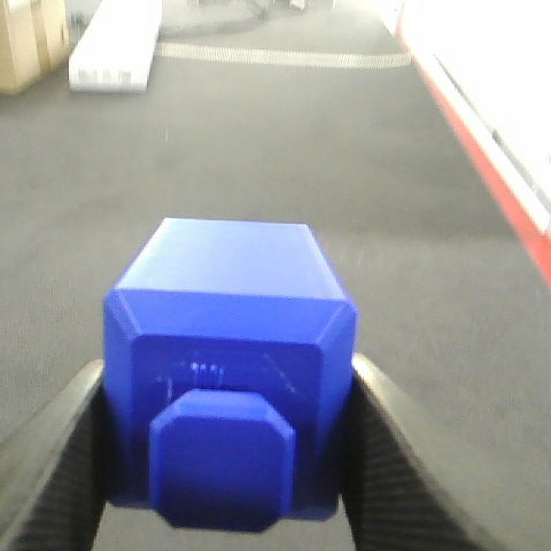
- If I pad the canvas so the red edge strip ends up centred, which side needs the extra padding, right or left?
(A) right
(B) left
- (A) right
- If you number the objects in this photo along a horizontal line so that the red edge strip gets a larger number than the blue block near (x=227, y=304), do you start counting from the left or right?
(A) right
(B) left
- (B) left
- Viewed upside down, would the red edge strip look lower in the photo than the blue block near (x=227, y=304)?
(A) no
(B) yes
- (B) yes
- Under the convention that brightness falls off with distance from the lens in a depth image, which object shows up more dimly, the blue block near (x=227, y=304) or the red edge strip?
(A) the blue block
(B) the red edge strip
- (B) the red edge strip
- If an editor dragged the two together until they overlapped, respecting occlusion by depth, which of the red edge strip or the blue block near (x=227, y=304) would get covered?
(A) the red edge strip
(B) the blue block
- (A) the red edge strip
